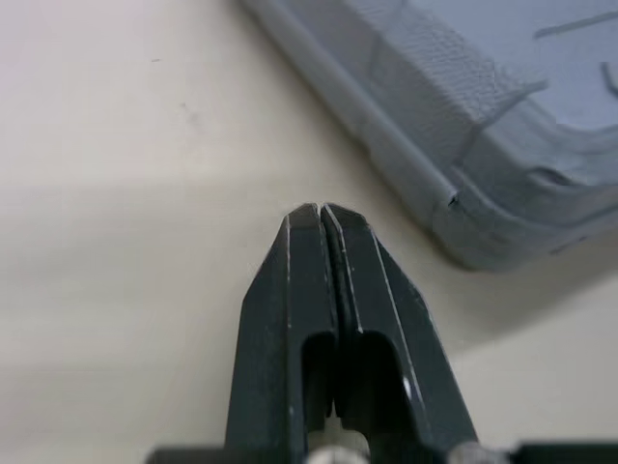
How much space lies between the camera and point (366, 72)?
103 mm

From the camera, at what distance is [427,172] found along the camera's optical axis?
0.091 m

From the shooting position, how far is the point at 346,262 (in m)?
0.068

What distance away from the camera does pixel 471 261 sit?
0.319 feet

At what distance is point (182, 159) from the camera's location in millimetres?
134

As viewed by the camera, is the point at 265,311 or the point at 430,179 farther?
the point at 430,179

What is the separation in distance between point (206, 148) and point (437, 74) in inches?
3.33

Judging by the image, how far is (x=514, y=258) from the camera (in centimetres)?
9.2

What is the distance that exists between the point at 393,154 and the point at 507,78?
0.032 metres

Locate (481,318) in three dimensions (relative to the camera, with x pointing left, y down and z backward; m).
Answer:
(-0.042, 0.021, -0.092)

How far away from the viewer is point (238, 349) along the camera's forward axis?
57 millimetres

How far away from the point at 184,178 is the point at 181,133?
0.023 meters

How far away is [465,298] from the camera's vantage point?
0.311 ft

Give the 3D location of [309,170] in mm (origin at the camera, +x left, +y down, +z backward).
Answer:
(0, -20, -123)

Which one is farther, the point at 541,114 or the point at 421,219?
the point at 421,219

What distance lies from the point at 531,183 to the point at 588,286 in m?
0.047

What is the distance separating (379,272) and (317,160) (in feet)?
0.218

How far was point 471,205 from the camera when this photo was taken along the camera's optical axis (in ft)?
0.279

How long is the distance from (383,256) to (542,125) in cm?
3.9

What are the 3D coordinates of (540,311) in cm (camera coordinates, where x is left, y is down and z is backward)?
(-5.7, 2.0, -9.3)

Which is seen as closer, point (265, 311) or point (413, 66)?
point (265, 311)
